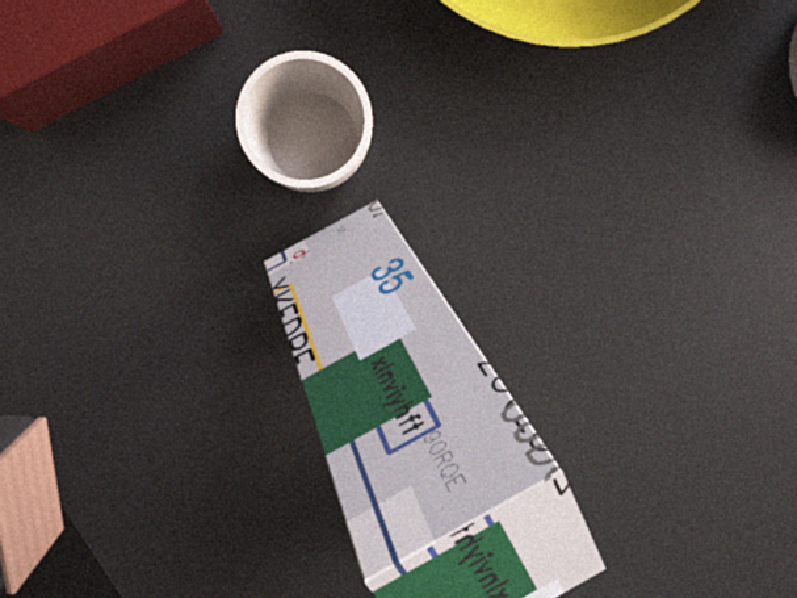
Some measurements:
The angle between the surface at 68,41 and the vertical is 90 deg.
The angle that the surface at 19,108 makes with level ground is 90 deg.
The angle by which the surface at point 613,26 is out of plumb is 33 deg.
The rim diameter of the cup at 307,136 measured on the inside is 47 millimeters.
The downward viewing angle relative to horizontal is 88 deg.
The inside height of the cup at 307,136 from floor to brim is 40 millimeters.
